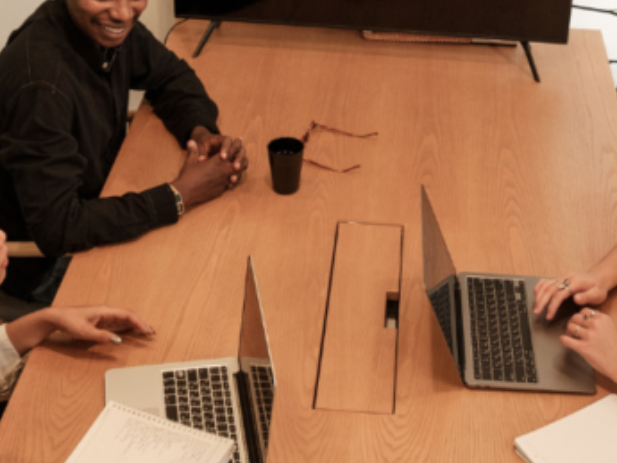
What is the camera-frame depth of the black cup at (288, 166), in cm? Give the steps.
Edges: (285, 136), (285, 195)
Real span across the view ≈ 11.6 cm
Span in pixels = 195 - 136 = 59 px
Focal length ≈ 1190 px
Depth = focal length · real span / span in pixels = 1190 · 11.6 / 59 = 234.0 cm
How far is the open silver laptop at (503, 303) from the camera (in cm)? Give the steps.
Edges: (423, 186), (500, 389)
Real span across the view ≈ 35.9 cm
Span in pixels = √((500 - 423)² + (389 - 186)²) = 217 px
Depth = focal length · real span / span in pixels = 1190 · 35.9 / 217 = 196.9 cm
